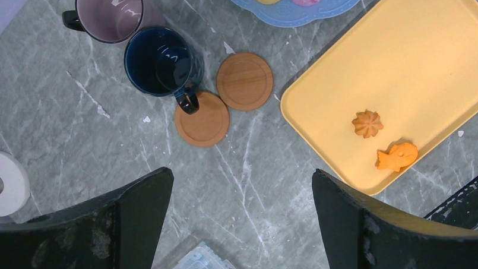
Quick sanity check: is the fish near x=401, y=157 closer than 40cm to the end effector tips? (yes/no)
yes

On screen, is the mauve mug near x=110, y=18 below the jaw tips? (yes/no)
no

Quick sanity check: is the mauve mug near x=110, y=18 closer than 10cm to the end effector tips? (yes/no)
no

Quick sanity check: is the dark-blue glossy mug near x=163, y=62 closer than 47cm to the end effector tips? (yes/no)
yes

